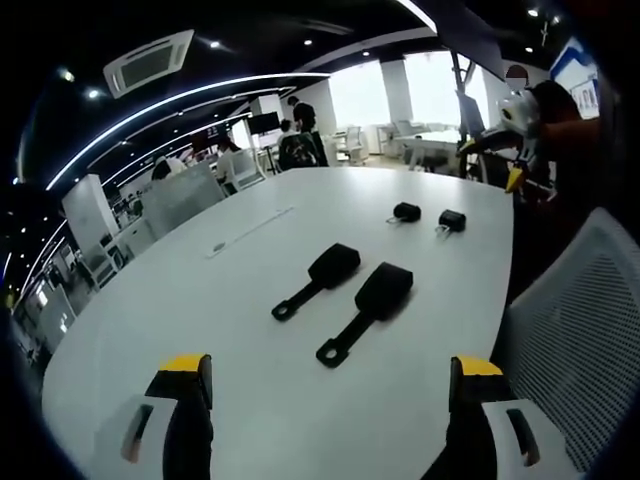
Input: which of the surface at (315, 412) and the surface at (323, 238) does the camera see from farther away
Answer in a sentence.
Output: That would be the surface at (323, 238).
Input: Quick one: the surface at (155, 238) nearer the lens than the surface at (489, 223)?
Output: No.
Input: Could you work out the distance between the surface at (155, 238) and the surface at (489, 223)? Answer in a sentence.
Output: I get 128.8 cm.
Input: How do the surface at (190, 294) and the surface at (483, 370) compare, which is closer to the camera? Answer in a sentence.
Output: I'd say the surface at (483, 370).
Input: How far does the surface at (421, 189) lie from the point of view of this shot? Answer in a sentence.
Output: That's 55.4 cm.
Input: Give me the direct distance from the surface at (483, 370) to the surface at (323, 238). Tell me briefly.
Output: Close to 38.4 cm.
